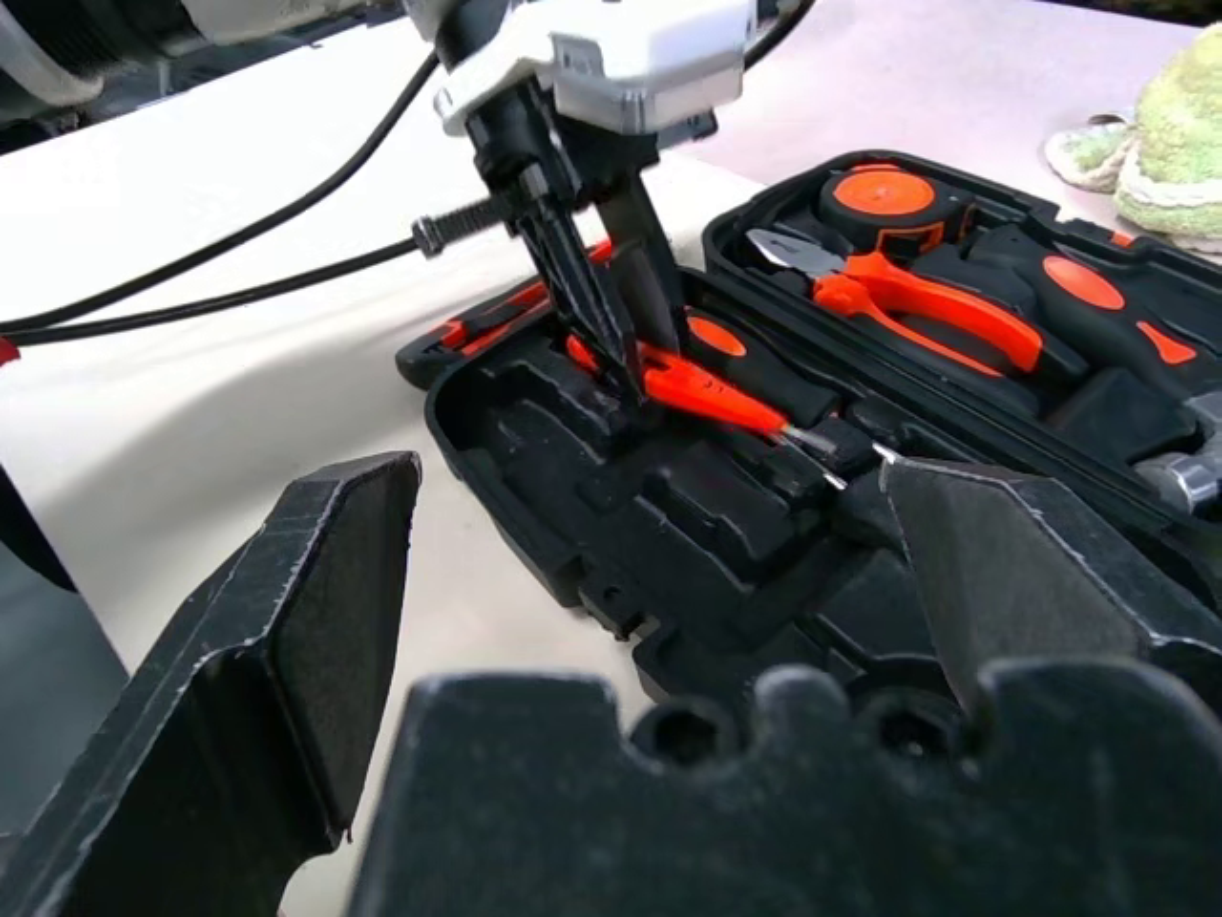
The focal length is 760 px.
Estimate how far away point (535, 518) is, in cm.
25.2
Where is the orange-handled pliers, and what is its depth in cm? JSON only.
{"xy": [915, 306], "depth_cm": 30.6}
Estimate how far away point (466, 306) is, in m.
0.361
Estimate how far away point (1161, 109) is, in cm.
35.9
